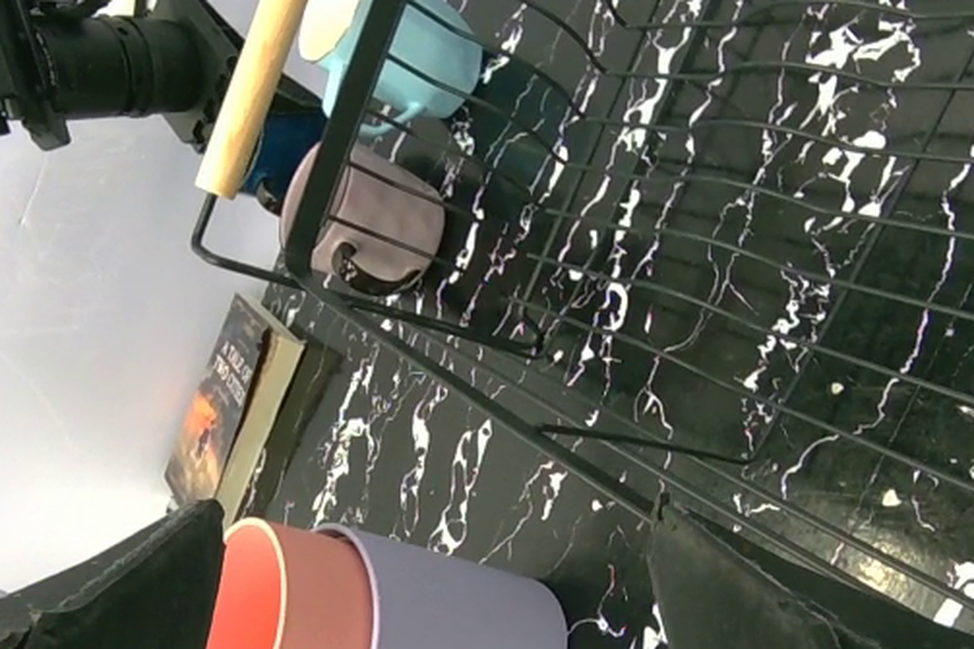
Give me the fingertip distance to the light blue cup. Give it in centimetres. Tell me briefly. About 44.0 centimetres from the light blue cup.
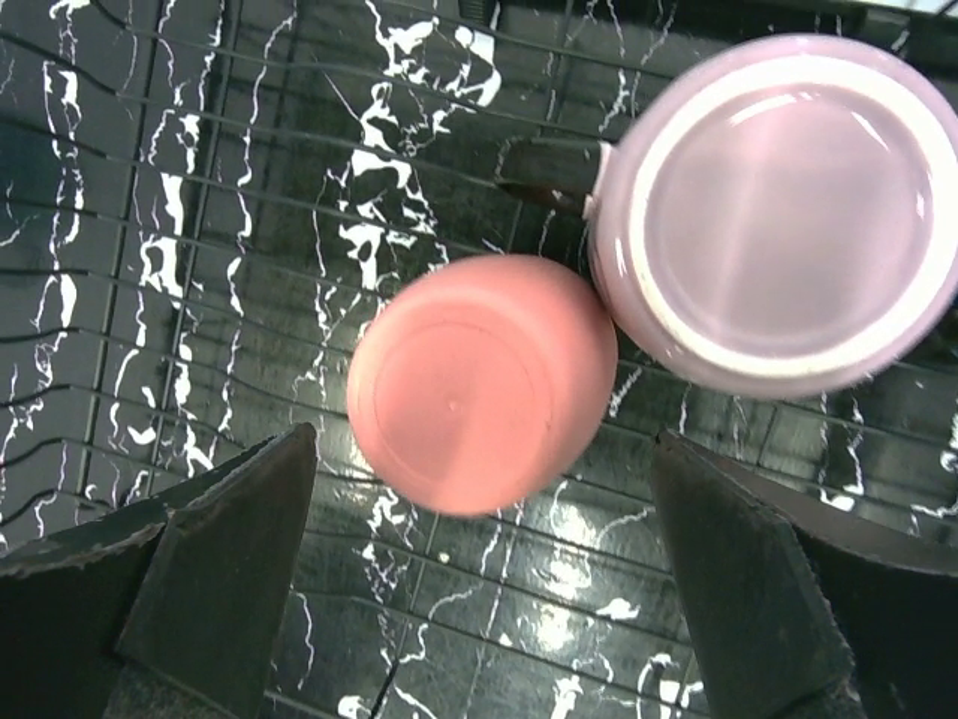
Give me the fingertip distance to the mauve cup @ (773, 210). Give it in centimetres. Tell me briefly. About 8.8 centimetres from the mauve cup @ (773, 210).
